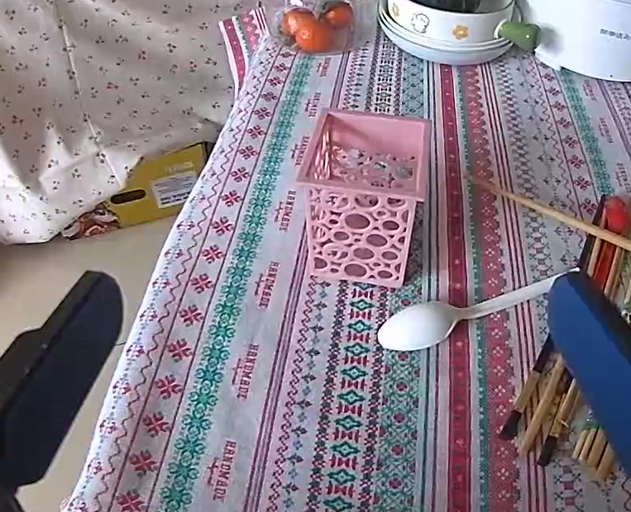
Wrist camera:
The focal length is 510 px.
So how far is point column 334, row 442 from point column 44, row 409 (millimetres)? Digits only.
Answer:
241
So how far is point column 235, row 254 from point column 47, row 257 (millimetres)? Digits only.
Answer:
542
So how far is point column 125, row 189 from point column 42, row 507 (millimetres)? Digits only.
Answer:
499
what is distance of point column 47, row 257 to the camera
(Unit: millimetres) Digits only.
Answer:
768
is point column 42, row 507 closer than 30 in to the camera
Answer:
Yes
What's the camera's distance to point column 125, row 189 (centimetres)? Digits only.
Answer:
74.5
